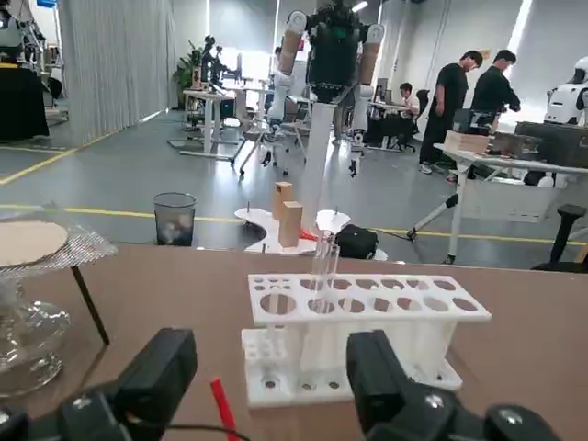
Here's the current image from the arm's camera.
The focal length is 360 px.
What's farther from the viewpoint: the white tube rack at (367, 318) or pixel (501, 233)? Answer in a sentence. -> Looking at the white tube rack at (367, 318) and pixel (501, 233), the one further back is pixel (501, 233).
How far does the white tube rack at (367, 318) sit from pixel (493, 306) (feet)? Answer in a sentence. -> Between pixel (493, 306) and the white tube rack at (367, 318), the distance is 1.1 ft.
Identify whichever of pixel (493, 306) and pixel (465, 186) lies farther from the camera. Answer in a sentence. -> As for pixel (493, 306) and pixel (465, 186), the farther away is pixel (465, 186).
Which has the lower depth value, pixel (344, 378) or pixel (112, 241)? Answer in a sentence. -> Of the two, pixel (344, 378) and pixel (112, 241), the one nearest the camera is pixel (344, 378).
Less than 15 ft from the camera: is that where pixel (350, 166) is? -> Yes
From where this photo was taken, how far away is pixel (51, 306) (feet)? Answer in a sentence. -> Seen from the camera, pixel (51, 306) lies at a depth of 1.1 ft.
